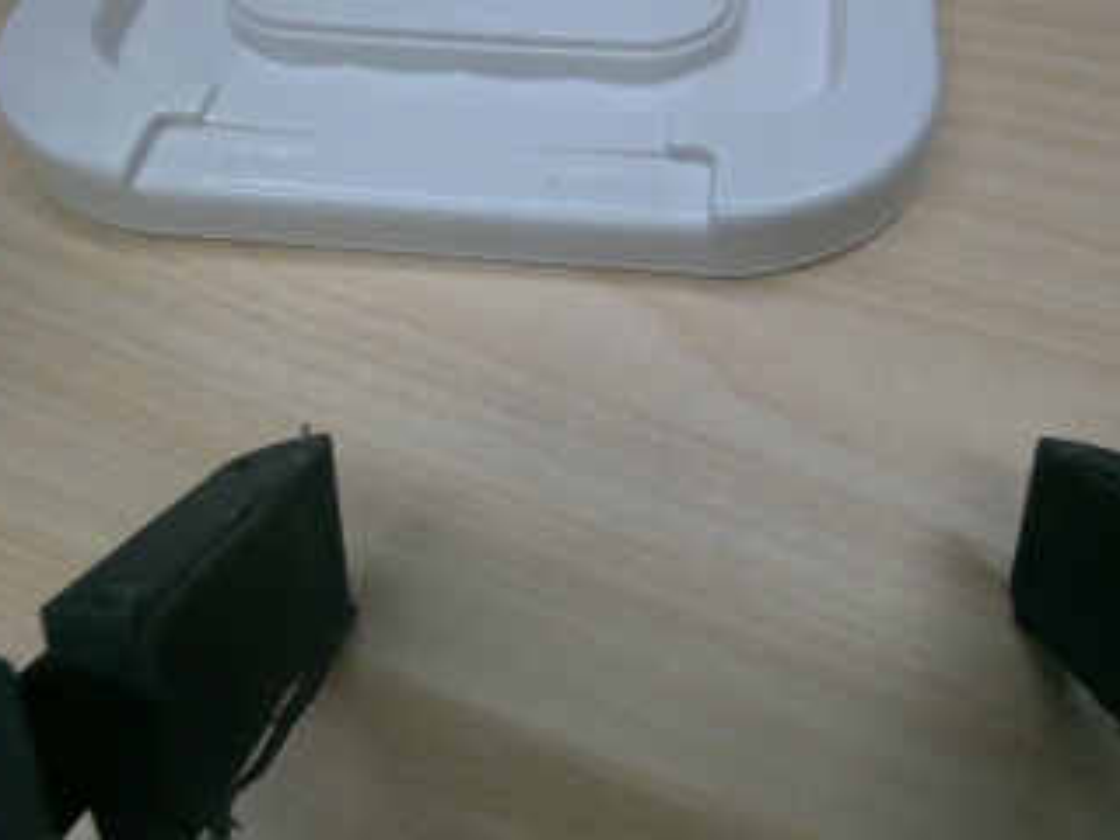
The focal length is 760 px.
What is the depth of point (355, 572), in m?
0.10
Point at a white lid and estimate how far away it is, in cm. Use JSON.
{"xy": [470, 131], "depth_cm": 13.2}
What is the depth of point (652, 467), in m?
0.11
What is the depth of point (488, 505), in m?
0.11
